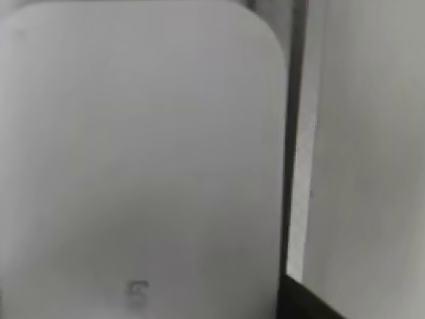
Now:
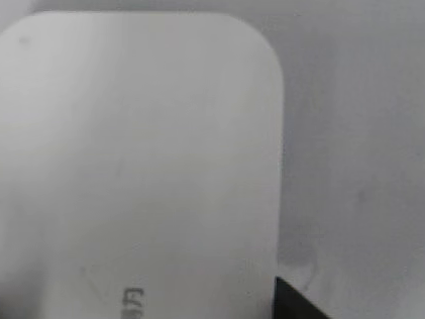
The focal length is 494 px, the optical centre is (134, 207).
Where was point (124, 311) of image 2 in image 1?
moved
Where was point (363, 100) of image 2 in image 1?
out of view
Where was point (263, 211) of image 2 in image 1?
moved
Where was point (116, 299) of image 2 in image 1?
moved
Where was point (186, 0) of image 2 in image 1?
out of view
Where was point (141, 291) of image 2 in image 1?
moved
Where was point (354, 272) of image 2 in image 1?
out of view
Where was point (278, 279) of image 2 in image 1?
on the gripper
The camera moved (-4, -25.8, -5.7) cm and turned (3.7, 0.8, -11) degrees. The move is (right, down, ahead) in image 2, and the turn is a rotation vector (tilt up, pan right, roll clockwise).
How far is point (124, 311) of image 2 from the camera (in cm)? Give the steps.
Match in image 1: it moved, so can't triangulate
Depth ≈ 11.0 cm
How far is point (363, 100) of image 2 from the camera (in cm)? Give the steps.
Match in image 1: out of view, so can't triangulate
Depth ≈ 13.0 cm
